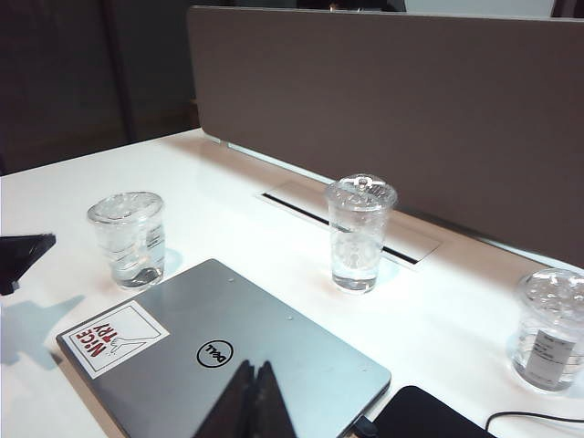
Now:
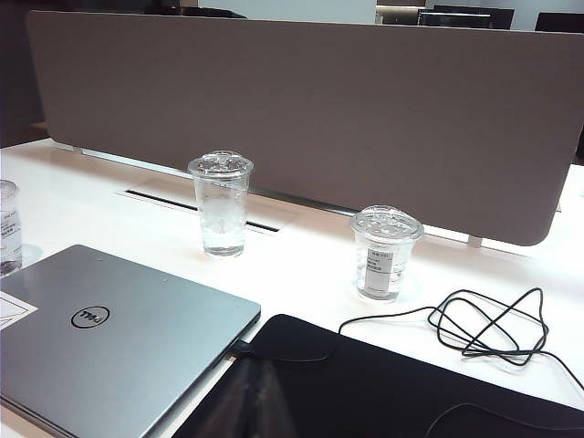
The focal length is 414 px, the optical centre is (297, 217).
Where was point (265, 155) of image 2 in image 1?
[410, 169]
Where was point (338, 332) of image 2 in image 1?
[484, 428]
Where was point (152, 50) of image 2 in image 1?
[300, 50]
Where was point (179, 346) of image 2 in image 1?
[297, 413]
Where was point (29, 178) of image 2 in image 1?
[180, 173]
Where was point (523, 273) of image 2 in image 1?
out of view
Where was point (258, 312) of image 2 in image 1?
[388, 382]
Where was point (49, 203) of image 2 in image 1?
[194, 202]
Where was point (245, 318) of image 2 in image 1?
[372, 387]
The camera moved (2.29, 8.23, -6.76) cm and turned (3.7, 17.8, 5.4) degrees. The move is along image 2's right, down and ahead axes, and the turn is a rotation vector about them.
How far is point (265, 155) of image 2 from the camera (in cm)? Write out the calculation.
Same point in image 1: (410, 169)
Lens distortion: small
Corrected for the turn = (410, 169) rotated by (-3.7, -17.8, -5.4) degrees = (275, 193)
Shift in y = 193 - 155 = 38 px
Pixels from centre = 193 - 217 = -24 px
Depth = (focal length * move down - pixels from centre * move ahead) / shift = (414 * 8.23 - (-24) * (-6.76)) / 38 = (3407.22 - 162.24) / 38 = 3244.98 / 38 = 85.4 cm
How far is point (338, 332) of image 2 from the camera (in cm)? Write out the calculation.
Same point in image 1: (484, 428)
Lens distortion: small
Corrected for the turn = (484, 428) rotated by (-3.7, -17.8, -5.4) degrees = (366, 430)
Shift in y = 430 - 332 = 98 px
Pixels from centre = 430 - 217 = 213 px
Depth = (focal length * move down - pixels from centre * move ahead) / shift = (414 * 8.23 - 213 * (-6.76)) / 98 = (3407.22 - (-1439.88)) / 98 = 4847.1 / 98 = 49.5 cm
